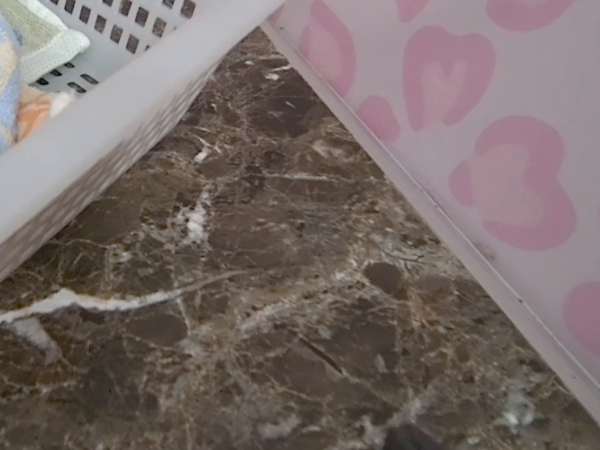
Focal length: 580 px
Which of the spot at pixel (438, 224) and the spot at pixel (21, 113) is at the greater distance from the camera?
a: the spot at pixel (21, 113) b: the spot at pixel (438, 224)
=> b
Given the spot at pixel (577, 12) and the spot at pixel (70, 241), return the one closer to the camera.
a: the spot at pixel (70, 241) b: the spot at pixel (577, 12)
=> a
Compare the depth of the spot at pixel (517, 269) and the spot at pixel (276, 233); which is closer to the camera?
a: the spot at pixel (517, 269) b: the spot at pixel (276, 233)
=> b
From the camera, how far is the spot at pixel (270, 185)?
a: 27.1 centimetres b: 74.2 centimetres c: 44.9 centimetres
=> a
Calculate the distance from the spot at pixel (270, 185) to the spot at pixel (577, 12).
a: 29.0 centimetres b: 15.4 centimetres
=> b
Calculate the distance from the spot at pixel (21, 113) to the spot at pixel (517, 269).
a: 27.4 centimetres b: 12.9 centimetres
=> a
How far is it from the spot at pixel (276, 233) over to the spot at pixel (70, 241)?
a: 4.0 centimetres b: 8.6 centimetres
=> b
